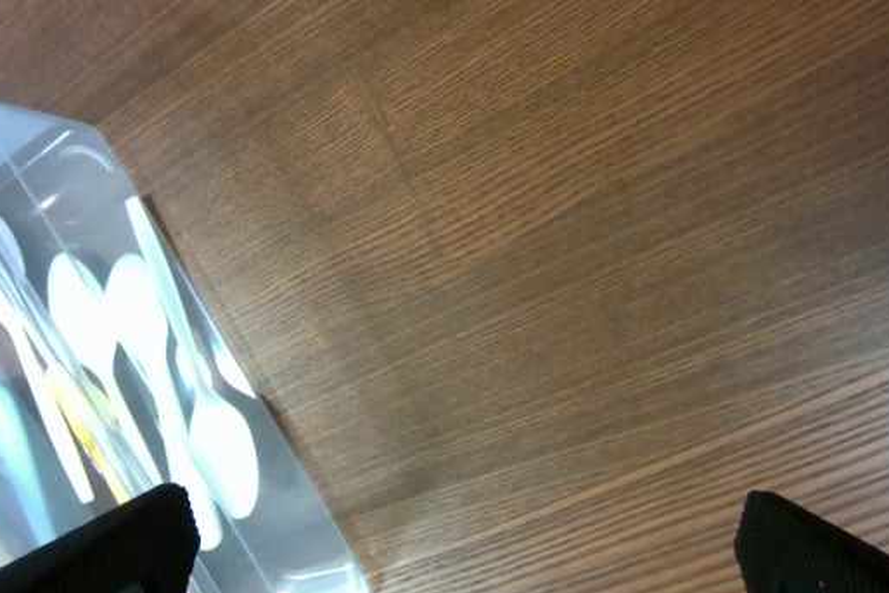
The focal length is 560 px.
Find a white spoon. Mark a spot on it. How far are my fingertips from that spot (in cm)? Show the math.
Where the fingertips would meet: pixel (464, 515), depth ~ 9.5 cm
White spoon: pixel (137, 318), depth ~ 28.7 cm
Ahead = object depth - fingertip depth = 28.7 - 9.5 = 19.2 cm
Right of the fingertips ~ -16.8 cm
Down from the fingertips ~ -3.0 cm
Total distance = sqrt(ahead**2 + right**2 + down**2) = sqrt(19.2**2 + (-16.8)**2 + (-3.0)**2) = 25.7 cm
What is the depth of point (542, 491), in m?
0.266
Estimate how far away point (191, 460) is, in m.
0.294
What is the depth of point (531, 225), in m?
0.247
